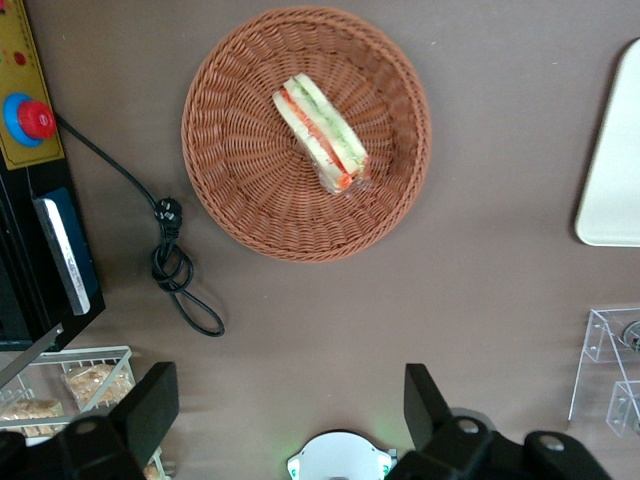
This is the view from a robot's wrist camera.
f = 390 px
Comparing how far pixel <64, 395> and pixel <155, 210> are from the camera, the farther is pixel <64, 395>.
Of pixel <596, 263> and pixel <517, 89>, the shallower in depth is pixel <517, 89>.
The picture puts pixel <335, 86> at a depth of 46.6cm.
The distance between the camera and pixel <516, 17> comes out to 45.1cm.
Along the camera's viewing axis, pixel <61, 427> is 50.5cm out.
